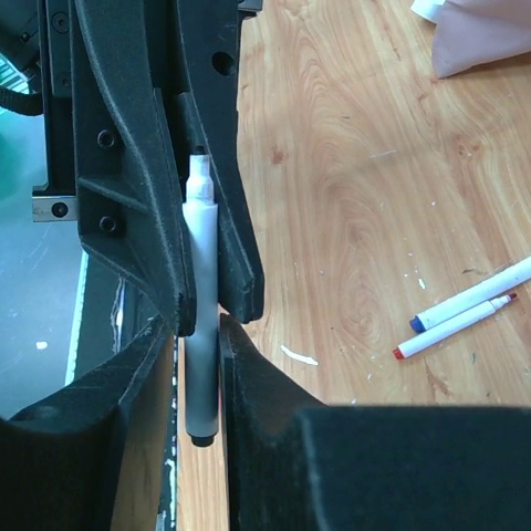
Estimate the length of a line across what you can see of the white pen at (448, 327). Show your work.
Real span ≈ 8.7 cm
Edge pixels: (394, 355), (515, 295)
Span in pixels = √((515 − 394)² + (355 − 295)²) = 135 px
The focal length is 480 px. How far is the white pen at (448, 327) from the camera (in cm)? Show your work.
Depth = focal length × real span / span in pixels = 480 × 8.7 / 135 = 30.9 cm
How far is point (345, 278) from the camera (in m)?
0.382
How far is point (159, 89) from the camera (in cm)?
13.7
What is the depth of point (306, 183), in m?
0.446
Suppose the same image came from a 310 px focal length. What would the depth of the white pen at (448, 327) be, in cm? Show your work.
Depth = focal length × real span / span in pixels = 310 × 8.7 / 135 = 20.0 cm
